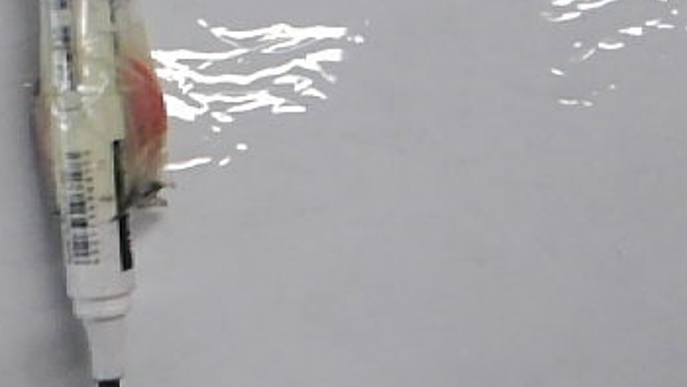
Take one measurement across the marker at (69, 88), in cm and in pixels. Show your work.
Real span ≈ 1.7 cm
Endpoints: (38, 91), (117, 84)
Apparent span = √((117 - 38)² + (91 - 84)²) = 79 px
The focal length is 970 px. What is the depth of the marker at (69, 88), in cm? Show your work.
Distance = focal length × real span / apparent span = 970 × 1.7 / 79 = 20.9 cm
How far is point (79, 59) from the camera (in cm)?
20.1
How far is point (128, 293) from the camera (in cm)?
21.0
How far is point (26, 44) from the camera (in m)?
0.220
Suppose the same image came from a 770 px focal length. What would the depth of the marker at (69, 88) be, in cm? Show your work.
Distance = focal length × real span / apparent span = 770 × 1.7 / 79 = 16.6 cm
